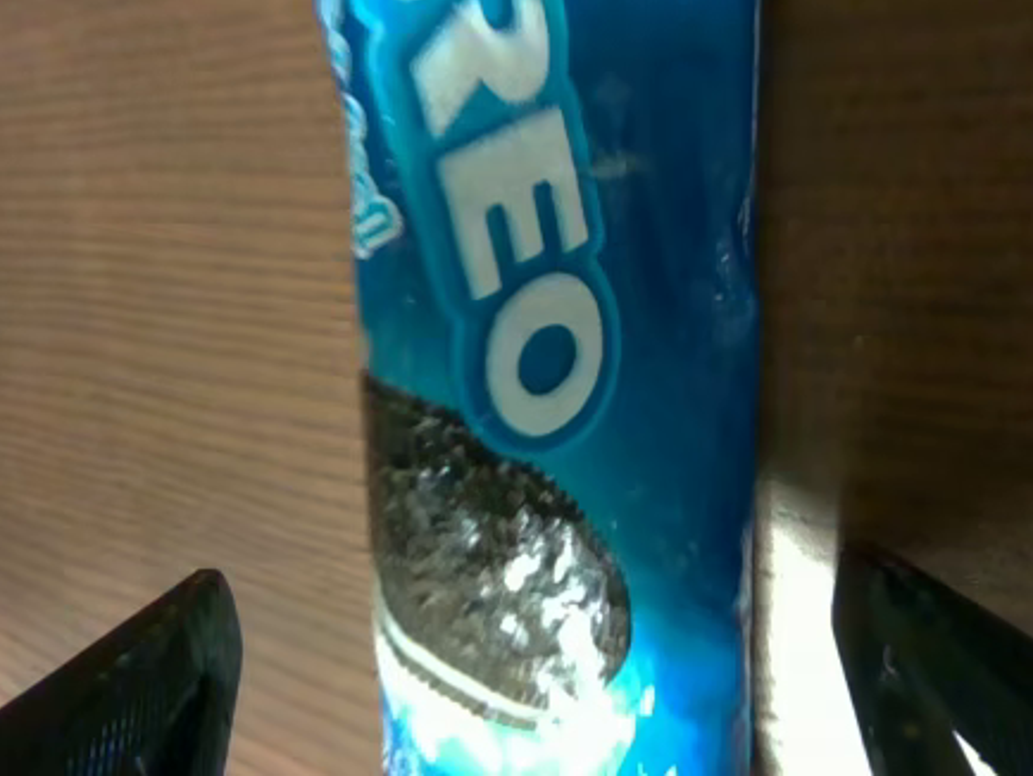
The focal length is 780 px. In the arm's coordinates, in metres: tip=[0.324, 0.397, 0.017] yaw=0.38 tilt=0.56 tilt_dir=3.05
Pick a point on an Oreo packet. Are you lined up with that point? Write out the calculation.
Oreo packet: pixel (546, 39)
Spot straight below the gripper: (512, 627)
Offset right in the image ≈ 0.007 m
Offset up in the image ≈ 0.066 m
Image right, in the arm's axes = (cos(yaw), sin(yaw)) = (cos(0.38), sin(0.38)) = (0.929, 0.371)
Image up, in the arm's axes = (-sin(yaw), cos(yaw)) = (-0.371, 0.929)
Move = offset right × image right + offset up × image up = 0.007 × (0.929, 0.371) + 0.066 × (-0.371, 0.929) = (-0.018, 0.064) m
Target = tip + move = (0.324, 0.397) + (-0.018, 0.064) = (0.306, 0.461) m
Distance to move = √((-0.018)² + 0.064²) = 0.066 m
Lined up (within 0.02 m)? 0.066 ≥ 0.02, so no
